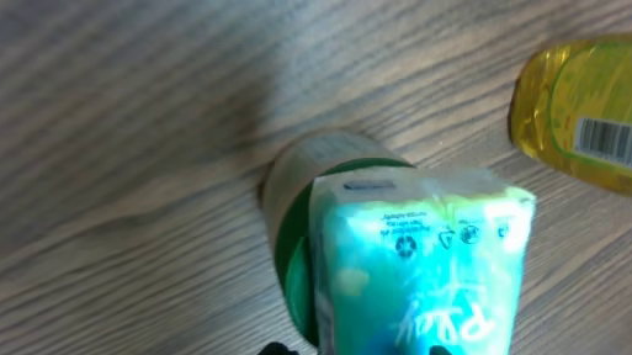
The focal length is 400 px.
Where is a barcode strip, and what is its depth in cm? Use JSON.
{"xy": [609, 141], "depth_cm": 15.5}
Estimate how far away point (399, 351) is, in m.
0.093
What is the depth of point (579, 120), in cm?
16.7
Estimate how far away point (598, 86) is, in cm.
16.2
